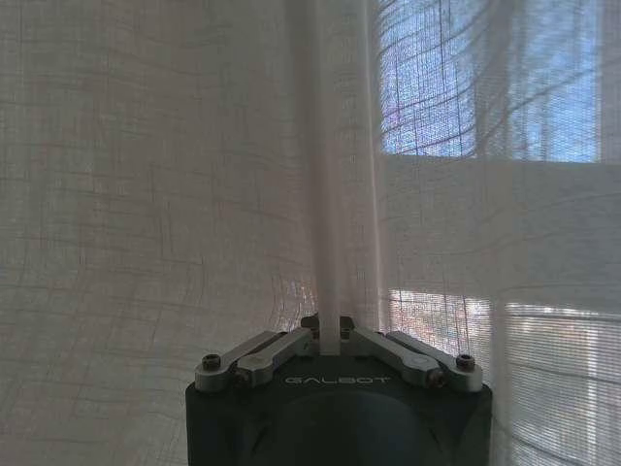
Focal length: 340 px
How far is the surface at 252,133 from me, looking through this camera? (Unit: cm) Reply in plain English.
The distance from the camera to the surface at 252,133 is 19.6 centimetres.
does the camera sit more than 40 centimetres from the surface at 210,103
No.
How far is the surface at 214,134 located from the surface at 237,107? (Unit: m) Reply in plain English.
The straight-line distance between the surface at 214,134 and the surface at 237,107 is 0.021 metres.
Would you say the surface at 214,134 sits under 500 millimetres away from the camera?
Yes.
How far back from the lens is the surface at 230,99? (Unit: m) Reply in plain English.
The surface at 230,99 has a depth from the camera of 0.197 metres.
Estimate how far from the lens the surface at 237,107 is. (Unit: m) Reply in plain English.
The depth of the surface at 237,107 is 0.197 metres.
